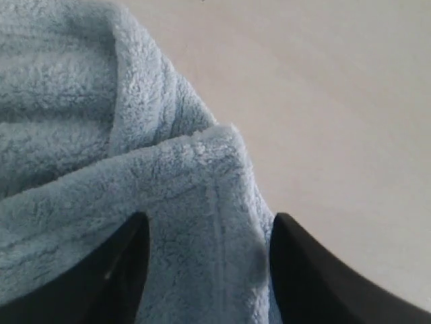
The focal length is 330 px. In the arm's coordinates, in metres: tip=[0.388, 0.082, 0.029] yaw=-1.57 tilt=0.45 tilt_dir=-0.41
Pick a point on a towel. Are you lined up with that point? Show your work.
Towel: at (201, 202)
Where the gripper would land: (206, 229)
Gap right in the picture ~ -0.002 m
Gap up in the picture ~ 0.011 m
Picture right, in the arm's axes = (cos(yaw), sin(yaw)) = (cos(-1.57), sin(-1.57)) = (0.001, -1.000)
Picture up, in the arm's axes = (-sin(yaw), cos(yaw)) = (1.000, 0.001)
Move = gap right * picture right + gap up * picture up = -0.002 * (0.001, -1.000) + 0.011 * (1.000, 0.001) = (0.011, 0.002) m
Target = tip + move = (0.388, 0.082) + (0.011, 0.002) = (0.399, 0.084) m
Distance to move = sqrt(0.011**2 + 0.002**2) = 0.011 m
Lined up (within 0.02 m)? 0.011 < 0.02, so yes
